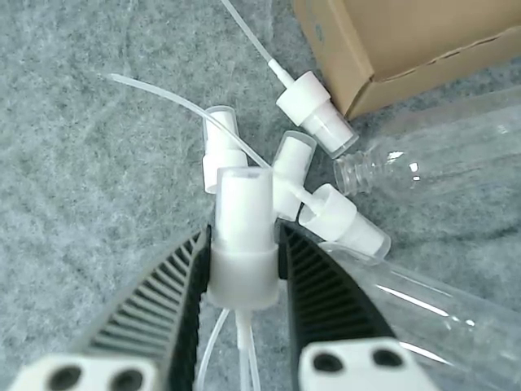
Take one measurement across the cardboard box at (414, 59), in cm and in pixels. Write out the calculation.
Real span ≈ 9.3 cm
Edge pixels: (316, 59), (510, 59)
Apparent span = 510 - 316 = 194 px
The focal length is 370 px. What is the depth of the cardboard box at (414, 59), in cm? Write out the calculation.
Depth = focal length · real span / apparent span = 370 · 9.3 / 194 = 17.7 cm
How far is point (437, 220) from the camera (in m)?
0.173
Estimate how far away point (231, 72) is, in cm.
18.6
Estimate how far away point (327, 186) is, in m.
0.161
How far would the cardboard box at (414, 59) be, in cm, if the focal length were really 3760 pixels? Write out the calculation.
Depth = focal length · real span / apparent span = 3760 · 9.3 / 194 = 180.2 cm
